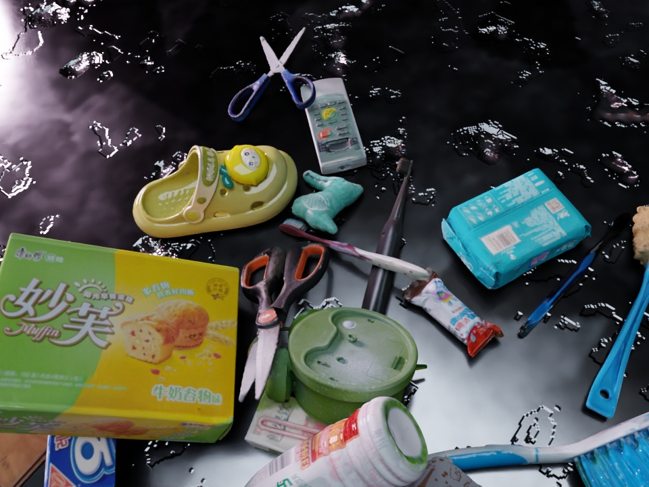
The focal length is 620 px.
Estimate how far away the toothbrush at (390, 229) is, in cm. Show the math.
Edges: (411, 160), (372, 311)
True size across the line of sight ~ 16.8 cm
Size in the image = sqrt((411 - 372)**2 + (311 - 160)**2) = 156 px
Depth = focal length * true size / size in the image = 620 * 16.8 / 156 = 66.8 cm
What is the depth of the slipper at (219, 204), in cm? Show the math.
Edges: (134, 199), (297, 176)
True size across the line of sight ~ 18.2 cm
Size in the image = sqrt((297 - 134)**2 + (199 - 176)**2) = 165 px
Depth = focal length * true size / size in the image = 620 * 18.2 / 165 = 68.4 cm
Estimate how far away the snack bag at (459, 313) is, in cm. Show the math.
Edges: (414, 281), (486, 344)
True size across the line of sight ~ 9.7 cm
Size in the image = sqrt((486 - 414)**2 + (344 - 281)**2) = 96 px
Depth = focal length * true size / size in the image = 620 * 9.7 / 96 = 62.6 cm
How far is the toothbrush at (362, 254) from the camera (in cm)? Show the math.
Edges: (282, 223), (429, 276)
True size across the line of sight ~ 16.5 cm
Size in the image = sqrt((429 - 282)**2 + (276 - 223)**2) = 156 px
Depth = focal length * true size / size in the image = 620 * 16.5 / 156 = 65.6 cm
